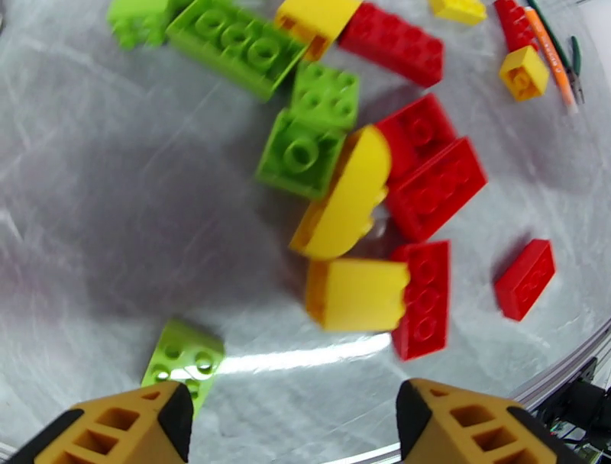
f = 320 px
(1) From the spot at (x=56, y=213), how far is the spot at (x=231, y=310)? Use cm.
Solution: 10.8cm.
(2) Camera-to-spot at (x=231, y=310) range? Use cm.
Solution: 15.6cm.
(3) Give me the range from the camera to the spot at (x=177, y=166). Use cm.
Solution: 14.6cm.
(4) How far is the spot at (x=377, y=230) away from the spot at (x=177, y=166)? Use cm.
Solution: 11.0cm.
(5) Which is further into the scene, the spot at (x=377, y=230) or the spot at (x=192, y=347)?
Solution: The spot at (x=377, y=230).
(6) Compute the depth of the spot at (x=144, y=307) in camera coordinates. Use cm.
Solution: 14.5cm.
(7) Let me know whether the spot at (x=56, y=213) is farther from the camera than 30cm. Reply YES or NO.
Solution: NO.
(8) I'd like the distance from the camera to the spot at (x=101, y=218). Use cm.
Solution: 13.8cm.
